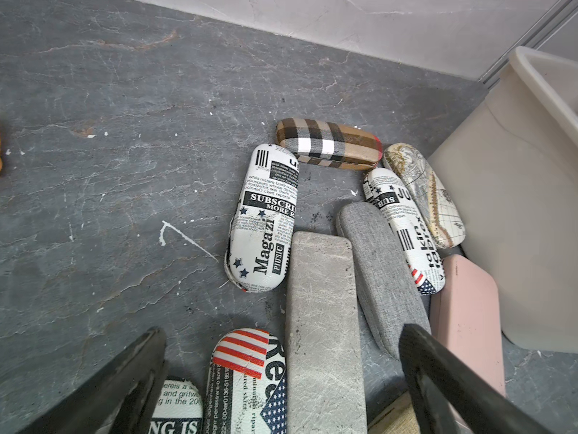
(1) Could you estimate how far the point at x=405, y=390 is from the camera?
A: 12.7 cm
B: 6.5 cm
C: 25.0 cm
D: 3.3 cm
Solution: C
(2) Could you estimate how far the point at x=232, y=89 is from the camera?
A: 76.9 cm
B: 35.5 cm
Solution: B
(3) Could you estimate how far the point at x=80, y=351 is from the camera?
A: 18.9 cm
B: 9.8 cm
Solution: A
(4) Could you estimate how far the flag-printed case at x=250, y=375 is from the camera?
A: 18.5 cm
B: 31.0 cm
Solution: A
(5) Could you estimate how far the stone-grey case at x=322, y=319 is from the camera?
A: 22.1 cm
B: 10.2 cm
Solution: A
